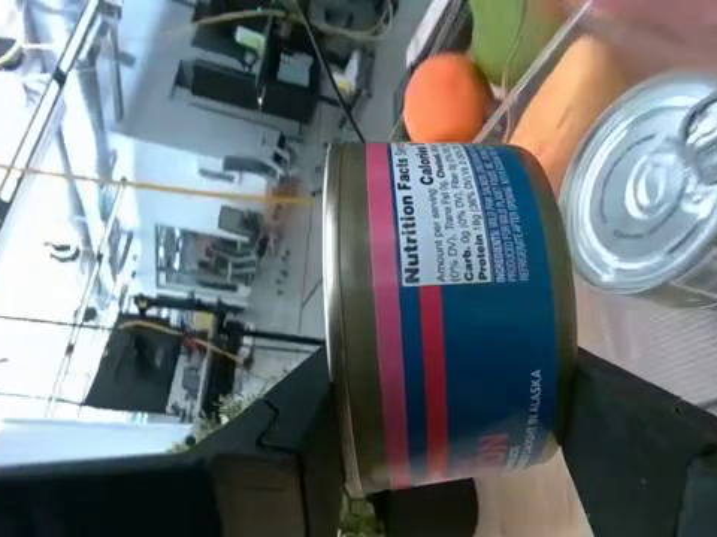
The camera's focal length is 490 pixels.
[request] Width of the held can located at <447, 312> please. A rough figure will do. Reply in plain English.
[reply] It measures about 4 cm.
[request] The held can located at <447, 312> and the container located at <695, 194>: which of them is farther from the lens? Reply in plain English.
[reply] The container, it's more distant.
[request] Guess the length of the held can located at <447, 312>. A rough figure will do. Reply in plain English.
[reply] I'd say 7 cm.
